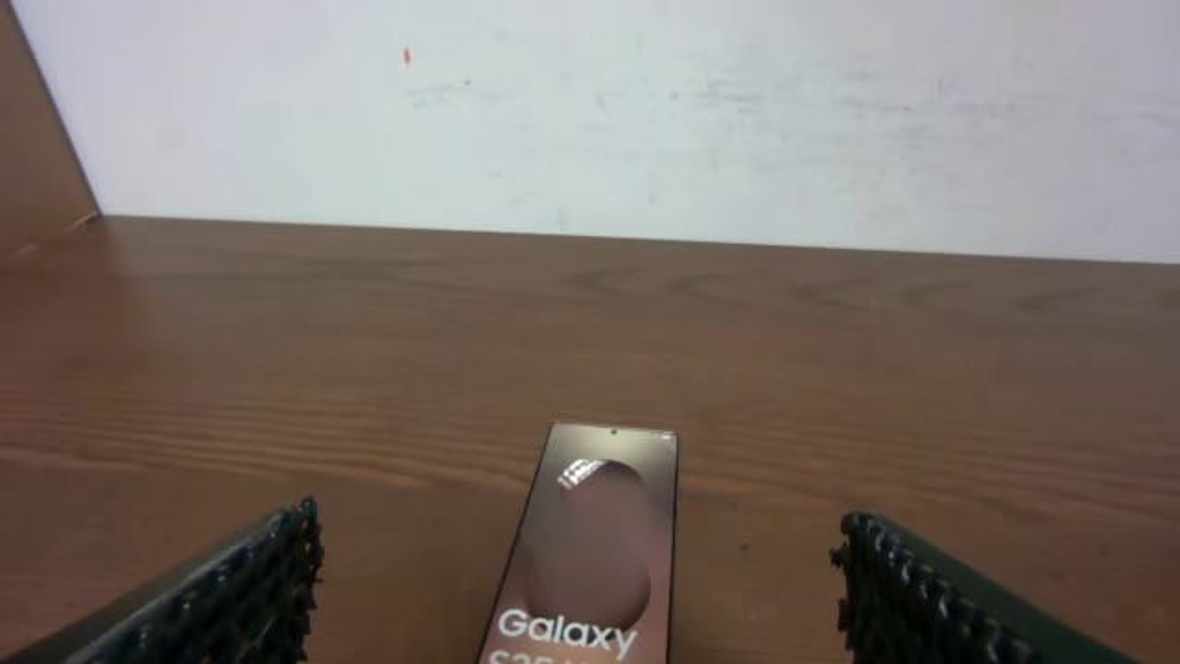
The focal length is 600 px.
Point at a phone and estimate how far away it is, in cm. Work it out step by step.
Position in the image: (583, 598)
Endpoints: (513, 543), (673, 550)
Apparent size = √((673 − 513)² + (550 − 543)²) = 160 px
Real size ≈ 7.6 cm
Distance from the camera = focal length × real size / apparent size = 600 × 7.6 / 160 = 28.5 cm
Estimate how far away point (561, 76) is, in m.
0.539
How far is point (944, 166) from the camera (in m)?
0.570
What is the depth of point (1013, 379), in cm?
42.8
